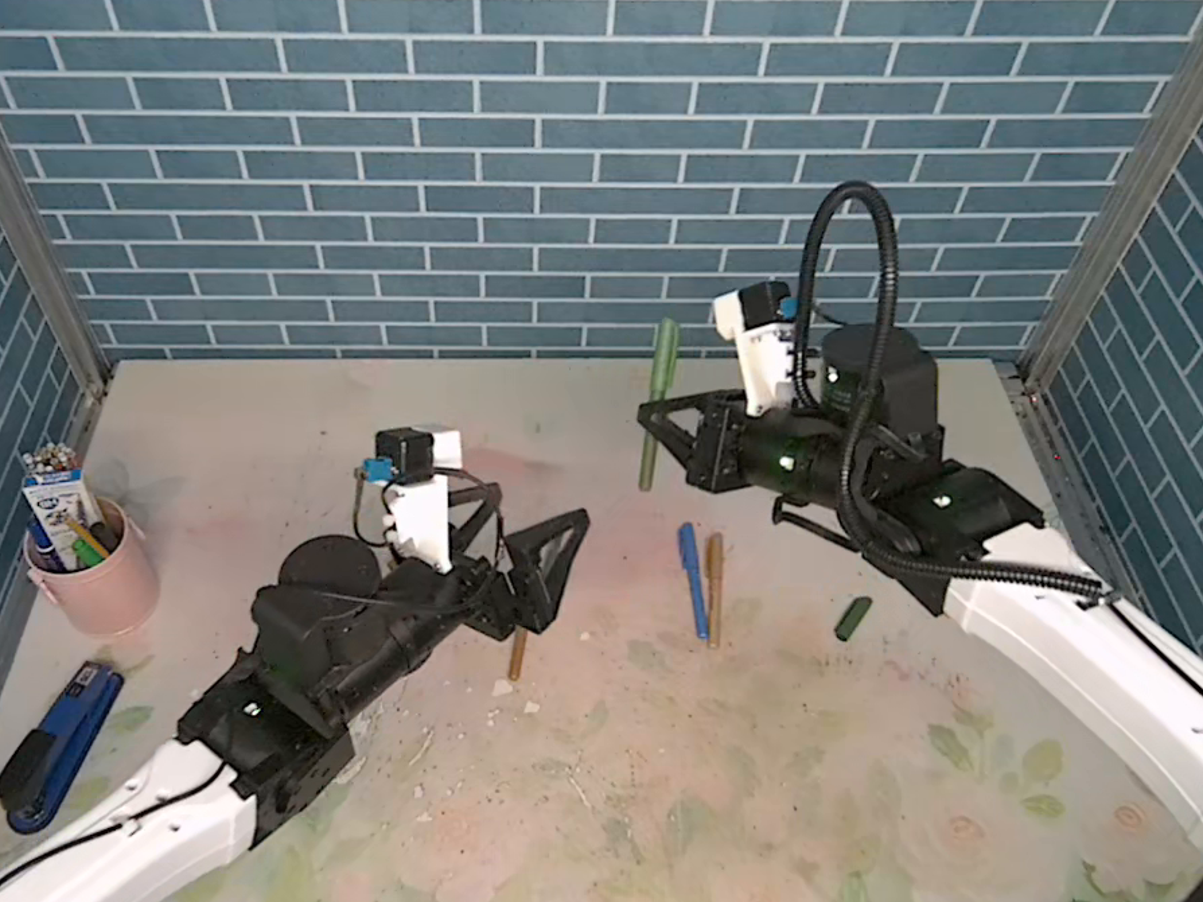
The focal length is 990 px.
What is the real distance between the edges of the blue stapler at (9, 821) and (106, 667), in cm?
14.8
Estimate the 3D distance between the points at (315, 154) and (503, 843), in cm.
70.7
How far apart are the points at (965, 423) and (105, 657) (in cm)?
100.5
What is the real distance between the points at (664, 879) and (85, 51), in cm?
93.1
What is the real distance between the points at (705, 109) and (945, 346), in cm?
48.7
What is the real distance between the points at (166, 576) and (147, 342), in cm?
34.9
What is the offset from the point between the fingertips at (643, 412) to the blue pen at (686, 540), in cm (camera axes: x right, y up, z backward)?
8.0, -12.4, -29.6
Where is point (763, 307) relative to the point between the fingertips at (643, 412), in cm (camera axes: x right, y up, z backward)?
7.2, 6.8, 8.9
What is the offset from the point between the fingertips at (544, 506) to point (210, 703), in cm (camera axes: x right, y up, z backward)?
-19.6, -10.7, 14.2
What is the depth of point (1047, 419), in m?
1.257
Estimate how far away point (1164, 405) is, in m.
1.039
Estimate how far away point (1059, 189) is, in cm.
107.8
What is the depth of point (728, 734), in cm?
93.5
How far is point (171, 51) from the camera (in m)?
0.953
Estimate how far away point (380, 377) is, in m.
1.258
